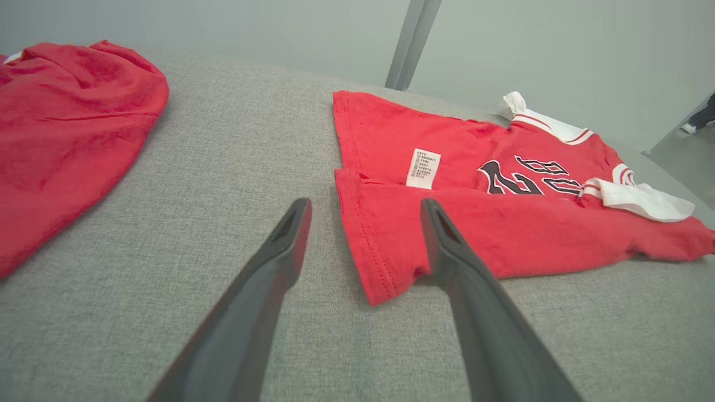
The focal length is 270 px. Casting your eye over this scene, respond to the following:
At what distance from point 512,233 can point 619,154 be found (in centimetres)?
44.5

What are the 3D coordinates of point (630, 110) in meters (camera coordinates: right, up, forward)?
(0.875, 0.262, 0.833)

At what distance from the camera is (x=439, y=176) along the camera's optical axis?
263 millimetres

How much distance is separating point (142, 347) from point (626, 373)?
31.0cm

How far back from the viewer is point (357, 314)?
16.6cm

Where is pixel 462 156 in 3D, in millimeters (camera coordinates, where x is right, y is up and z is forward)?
(117, 40, 301)

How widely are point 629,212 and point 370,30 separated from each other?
1.945ft

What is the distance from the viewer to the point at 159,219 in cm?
17.6

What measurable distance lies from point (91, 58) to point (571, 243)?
1.473 feet

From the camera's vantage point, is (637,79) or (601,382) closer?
(601,382)

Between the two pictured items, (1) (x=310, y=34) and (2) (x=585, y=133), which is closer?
(2) (x=585, y=133)

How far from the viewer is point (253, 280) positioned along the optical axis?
6.9cm

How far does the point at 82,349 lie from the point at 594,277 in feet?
1.159

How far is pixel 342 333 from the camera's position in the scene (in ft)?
0.520

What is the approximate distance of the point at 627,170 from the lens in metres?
0.365

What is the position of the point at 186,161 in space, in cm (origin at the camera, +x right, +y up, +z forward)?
(-13.5, 2.5, 21.3)

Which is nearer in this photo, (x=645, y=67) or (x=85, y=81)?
(x=85, y=81)

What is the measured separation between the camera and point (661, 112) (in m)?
0.841

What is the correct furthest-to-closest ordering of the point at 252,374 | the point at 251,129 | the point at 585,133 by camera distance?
the point at 585,133 → the point at 251,129 → the point at 252,374

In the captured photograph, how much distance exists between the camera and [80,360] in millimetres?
123

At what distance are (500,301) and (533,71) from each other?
87.7 centimetres

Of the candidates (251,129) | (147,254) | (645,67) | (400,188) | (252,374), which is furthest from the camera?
(645,67)

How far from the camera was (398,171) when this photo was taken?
0.834ft
